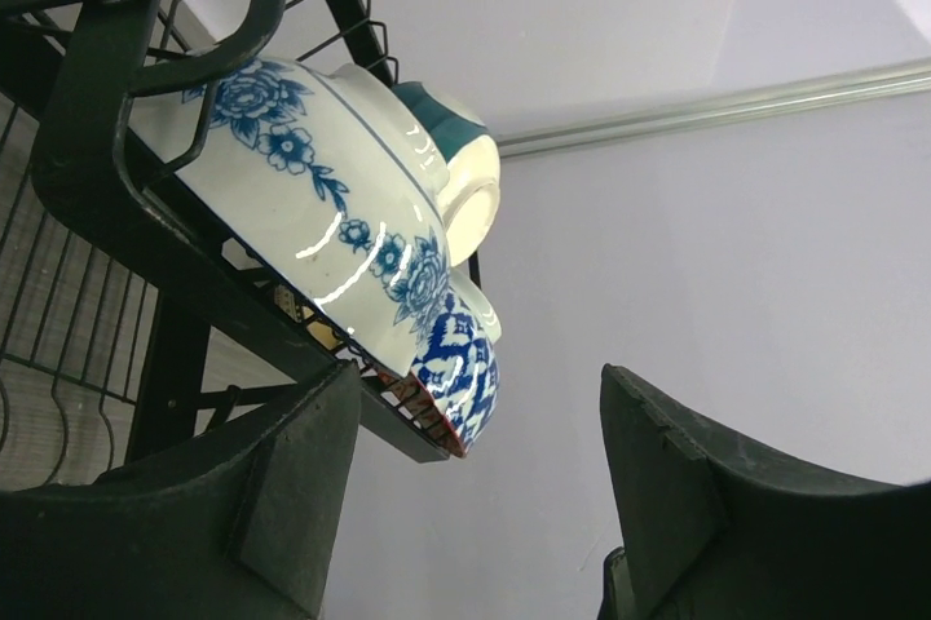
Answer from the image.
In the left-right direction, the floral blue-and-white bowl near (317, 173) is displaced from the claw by 37 millimetres left.
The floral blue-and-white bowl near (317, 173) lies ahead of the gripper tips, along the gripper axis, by 26 millimetres.
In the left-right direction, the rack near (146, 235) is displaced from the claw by 67 millimetres left.
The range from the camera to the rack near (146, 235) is 113 millimetres.
